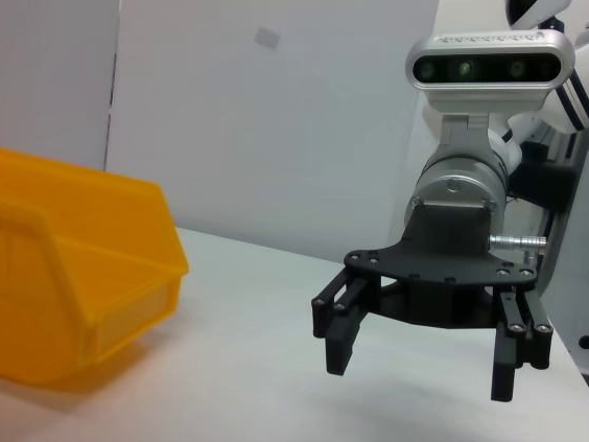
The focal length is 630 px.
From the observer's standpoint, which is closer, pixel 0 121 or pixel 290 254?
pixel 0 121

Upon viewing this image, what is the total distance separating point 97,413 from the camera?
387 mm

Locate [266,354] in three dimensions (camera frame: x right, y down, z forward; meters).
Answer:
(-0.022, 0.108, 0.510)

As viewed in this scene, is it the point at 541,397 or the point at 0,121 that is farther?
the point at 0,121

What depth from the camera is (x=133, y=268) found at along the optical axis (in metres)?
0.49

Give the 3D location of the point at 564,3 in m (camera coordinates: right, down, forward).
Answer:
(0.804, -0.648, 1.944)

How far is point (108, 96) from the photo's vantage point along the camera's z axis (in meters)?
0.84

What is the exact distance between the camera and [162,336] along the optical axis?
19.98 inches

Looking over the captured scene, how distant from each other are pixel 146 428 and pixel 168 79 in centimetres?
56.0

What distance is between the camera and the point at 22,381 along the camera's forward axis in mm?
401

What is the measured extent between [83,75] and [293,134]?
0.887 feet

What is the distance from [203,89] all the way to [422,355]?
1.516ft

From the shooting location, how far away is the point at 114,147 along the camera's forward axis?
86.5 centimetres

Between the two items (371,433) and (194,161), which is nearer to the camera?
(371,433)

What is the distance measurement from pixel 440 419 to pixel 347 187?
434 mm

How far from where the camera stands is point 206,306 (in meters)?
0.59

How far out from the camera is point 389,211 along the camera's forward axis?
0.85m
